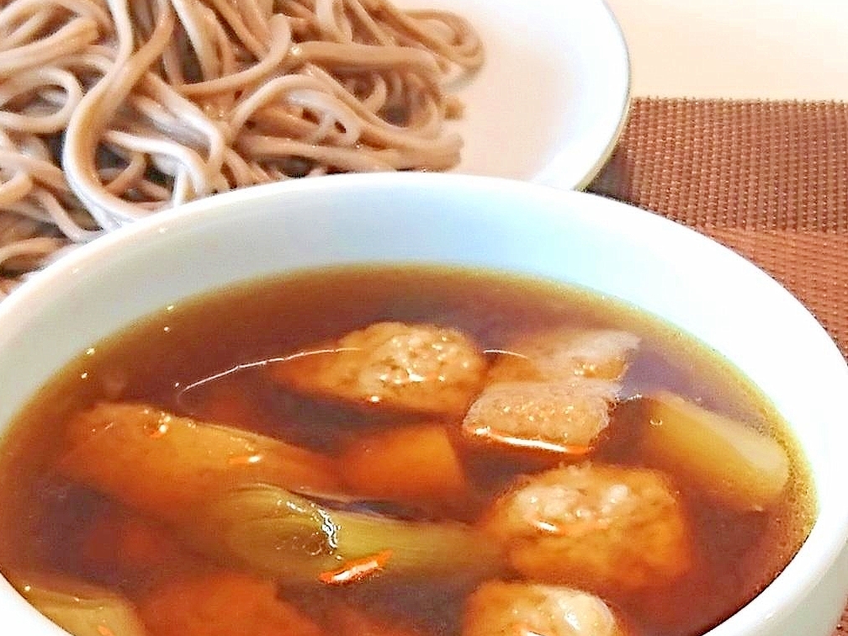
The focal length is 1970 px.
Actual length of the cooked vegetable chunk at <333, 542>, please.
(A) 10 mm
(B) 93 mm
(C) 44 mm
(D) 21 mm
(C) 44 mm
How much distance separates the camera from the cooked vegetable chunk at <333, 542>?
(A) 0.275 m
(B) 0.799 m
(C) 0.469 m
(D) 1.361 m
(A) 0.275 m
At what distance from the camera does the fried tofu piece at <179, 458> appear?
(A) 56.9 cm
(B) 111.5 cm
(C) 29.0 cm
(C) 29.0 cm
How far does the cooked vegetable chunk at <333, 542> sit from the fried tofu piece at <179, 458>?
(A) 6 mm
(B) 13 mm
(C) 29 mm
(C) 29 mm
